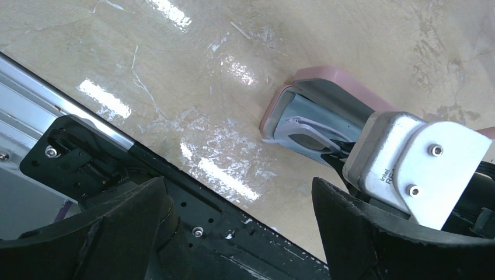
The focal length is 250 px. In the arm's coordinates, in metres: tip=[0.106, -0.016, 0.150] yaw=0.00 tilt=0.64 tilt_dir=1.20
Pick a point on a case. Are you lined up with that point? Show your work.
Case: pixel (338, 79)
Where the gripper would land if lowered straight down: (209, 132)
Offset right in the image ~ 0.104 m
Offset up in the image ~ 0.060 m
Image right, in the arm's axes = (cos(yaw), sin(yaw)) = (cos(0.00), sin(0.00)) = (1.000, 0.000)
Image up, in the arm's axes = (-sin(yaw), cos(yaw)) = (0.000, 1.000)
Move = offset right * image right + offset up * image up = 0.104 * (1.000, 0.000) + 0.060 * (0.000, 1.000) = (0.104, 0.060) m
Target = tip + move = (0.106, -0.016) + (0.104, 0.060) = (0.210, 0.044) m
Distance to move = sqrt(0.104**2 + 0.060**2) = 0.120 m
Lined up (within 0.02 m)? 0.120 >= 0.02, so no
